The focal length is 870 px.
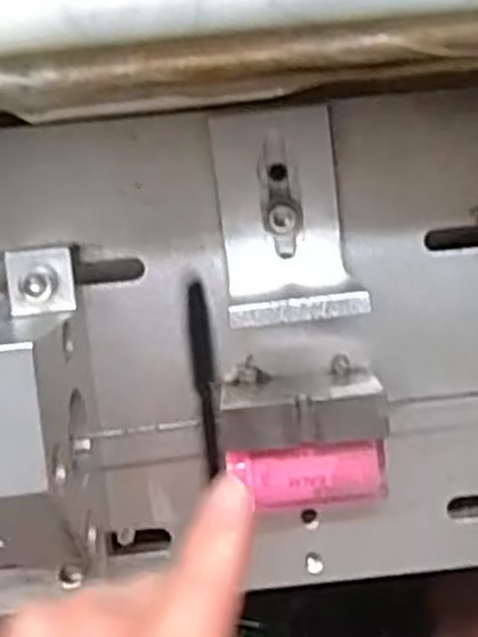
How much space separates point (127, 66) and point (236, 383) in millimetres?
122

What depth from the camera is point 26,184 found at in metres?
0.279

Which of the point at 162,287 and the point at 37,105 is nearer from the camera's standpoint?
the point at 37,105

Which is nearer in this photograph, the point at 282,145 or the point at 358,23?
the point at 358,23

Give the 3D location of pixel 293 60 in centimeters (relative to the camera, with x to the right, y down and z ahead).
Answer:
(1.3, -6.0, 19.7)

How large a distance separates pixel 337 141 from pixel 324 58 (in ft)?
0.258

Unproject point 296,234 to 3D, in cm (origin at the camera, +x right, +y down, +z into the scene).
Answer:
(1.8, -2.7, 27.5)

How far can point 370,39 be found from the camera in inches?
7.55

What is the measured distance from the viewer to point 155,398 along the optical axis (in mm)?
292

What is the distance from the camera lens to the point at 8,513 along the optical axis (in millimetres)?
240

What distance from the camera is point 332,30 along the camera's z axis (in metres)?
0.190

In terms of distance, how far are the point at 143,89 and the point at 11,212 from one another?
9.4 centimetres

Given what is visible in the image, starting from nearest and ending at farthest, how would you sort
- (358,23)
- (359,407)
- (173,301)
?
(358,23) → (359,407) → (173,301)

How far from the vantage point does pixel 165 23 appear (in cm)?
18.8

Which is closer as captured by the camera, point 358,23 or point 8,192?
point 358,23

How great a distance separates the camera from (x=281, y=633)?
1.681ft

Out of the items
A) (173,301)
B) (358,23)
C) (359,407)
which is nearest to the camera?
(358,23)

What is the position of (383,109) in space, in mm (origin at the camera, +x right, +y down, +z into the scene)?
(47, -67, 273)

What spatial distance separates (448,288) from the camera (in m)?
0.283

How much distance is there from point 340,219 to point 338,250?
0.034 ft

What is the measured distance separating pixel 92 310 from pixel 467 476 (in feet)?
0.443

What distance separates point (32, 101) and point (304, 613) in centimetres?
38.7

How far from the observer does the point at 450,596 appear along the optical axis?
53.1cm
